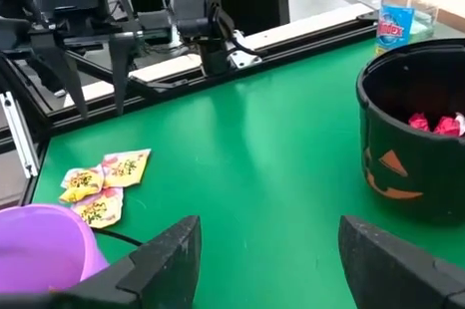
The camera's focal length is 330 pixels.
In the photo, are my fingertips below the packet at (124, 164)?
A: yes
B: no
A
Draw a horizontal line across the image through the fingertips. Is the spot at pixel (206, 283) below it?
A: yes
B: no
A
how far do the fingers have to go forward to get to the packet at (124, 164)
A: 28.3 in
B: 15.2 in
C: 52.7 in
B
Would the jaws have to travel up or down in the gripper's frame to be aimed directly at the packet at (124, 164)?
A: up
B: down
B
